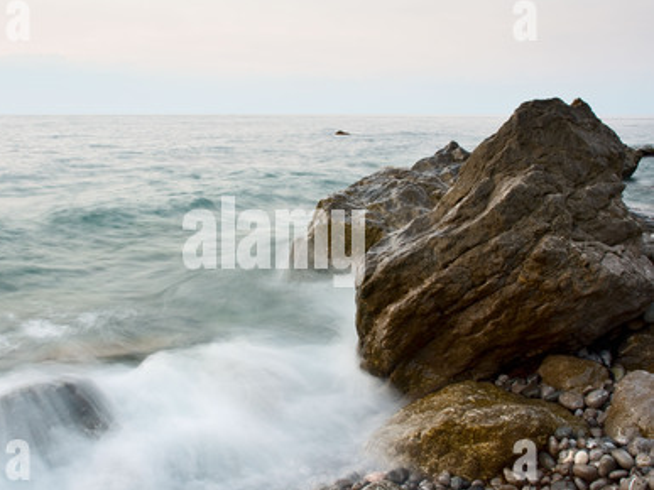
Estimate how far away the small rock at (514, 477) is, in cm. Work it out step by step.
Edge pixels: (503, 470), (526, 482)
Actual span ≈ 20.7 cm
Span in the image = √((526 − 503)² + (482 − 470)²) = 26 px
Focal length ≈ 560 px
Distance from the camera = focal length × actual span / span in the image = 560 × 20.7 / 26 = 445.8 cm
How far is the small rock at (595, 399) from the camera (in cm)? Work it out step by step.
Edge pixels: (585, 398), (609, 398)
Actual span ≈ 21.5 cm
Span in the image = 609 − 585 = 24 px
Distance from the camera = focal length × actual span / span in the image = 560 × 21.5 / 24 = 501.7 cm
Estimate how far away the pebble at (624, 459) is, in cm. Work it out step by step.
Edge pixels: (615, 449), (631, 468)
Actual span ≈ 19.2 cm
Span in the image = √((631 − 615)² + (468 − 449)²) = 25 px
Distance from the camera = focal length × actual span / span in the image = 560 × 19.2 / 25 = 430.1 cm
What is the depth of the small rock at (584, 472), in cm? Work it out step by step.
Edge pixels: (573, 473), (598, 473)
Actual span ≈ 19.2 cm
Span in the image = 598 − 573 = 25 px
Distance from the camera = focal length × actual span / span in the image = 560 × 19.2 / 25 = 430.1 cm
